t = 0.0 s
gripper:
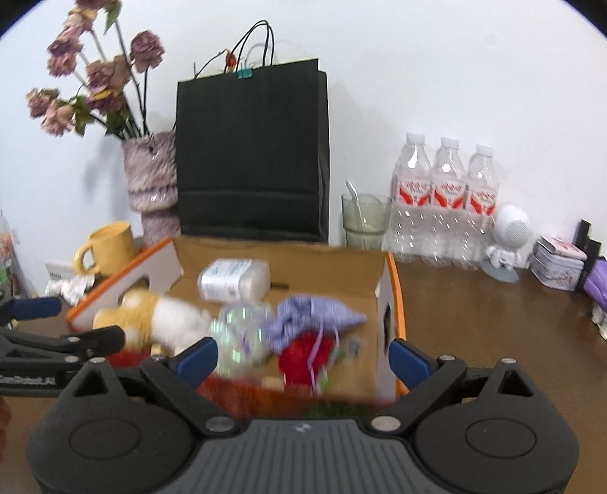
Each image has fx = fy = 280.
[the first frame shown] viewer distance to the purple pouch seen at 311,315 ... 22 centimeters.
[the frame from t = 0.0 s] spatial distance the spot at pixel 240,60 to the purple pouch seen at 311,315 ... 49 centimeters.
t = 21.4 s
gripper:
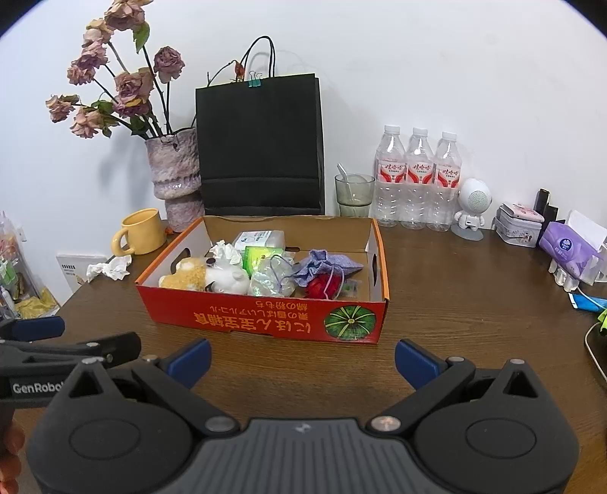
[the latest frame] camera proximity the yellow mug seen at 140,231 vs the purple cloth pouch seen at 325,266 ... The purple cloth pouch.
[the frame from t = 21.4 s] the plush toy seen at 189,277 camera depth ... 38 centimeters.
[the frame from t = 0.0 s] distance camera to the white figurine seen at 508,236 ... 39 centimeters.
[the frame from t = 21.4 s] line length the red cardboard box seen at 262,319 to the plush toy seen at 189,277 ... 13 centimeters.
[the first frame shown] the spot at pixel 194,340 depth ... 27 centimeters.
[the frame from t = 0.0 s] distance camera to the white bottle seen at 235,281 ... 34 centimeters.
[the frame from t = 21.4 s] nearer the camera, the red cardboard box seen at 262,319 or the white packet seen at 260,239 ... The red cardboard box.
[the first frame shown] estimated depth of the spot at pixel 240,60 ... 41 centimeters.
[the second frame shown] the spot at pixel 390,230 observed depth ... 60 centimeters.
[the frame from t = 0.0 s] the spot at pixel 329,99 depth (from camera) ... 43 centimeters.
